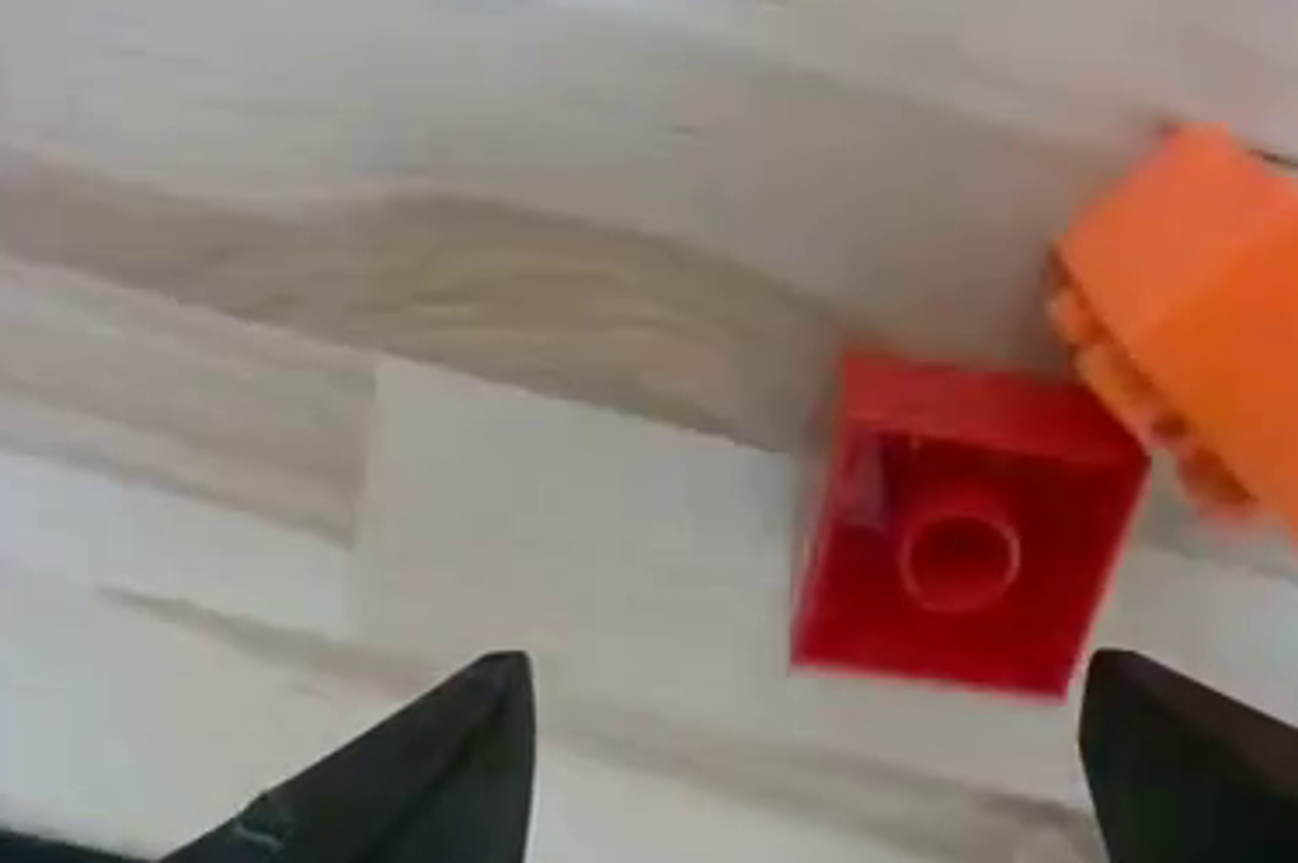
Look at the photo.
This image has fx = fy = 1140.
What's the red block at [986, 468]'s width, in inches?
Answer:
1.3in
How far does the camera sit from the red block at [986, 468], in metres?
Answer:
0.121m
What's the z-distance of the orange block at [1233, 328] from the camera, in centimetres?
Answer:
10.1cm
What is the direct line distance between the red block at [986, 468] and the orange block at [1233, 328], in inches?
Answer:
1.1in
